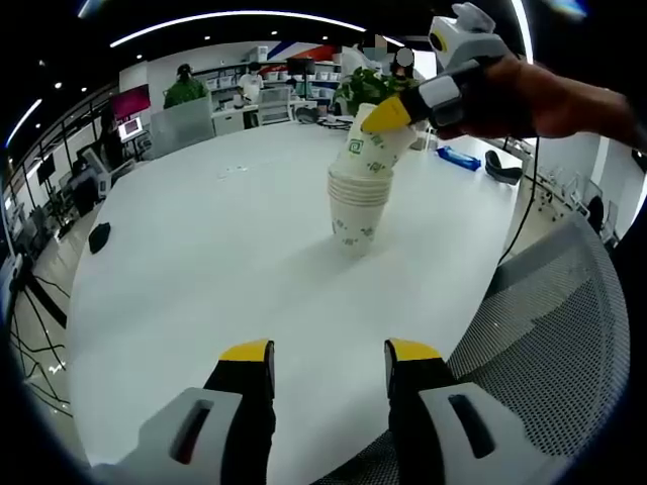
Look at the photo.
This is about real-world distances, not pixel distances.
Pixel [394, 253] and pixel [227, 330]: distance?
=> 23.9 centimetres
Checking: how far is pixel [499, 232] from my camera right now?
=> 34.4 centimetres
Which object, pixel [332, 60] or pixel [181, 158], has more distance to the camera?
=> Pixel [332, 60]
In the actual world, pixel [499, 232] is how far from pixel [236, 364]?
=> 48.5 centimetres
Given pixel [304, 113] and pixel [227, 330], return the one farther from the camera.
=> Pixel [304, 113]
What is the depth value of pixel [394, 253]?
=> 29.5 centimetres
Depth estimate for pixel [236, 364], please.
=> 7.6 centimetres
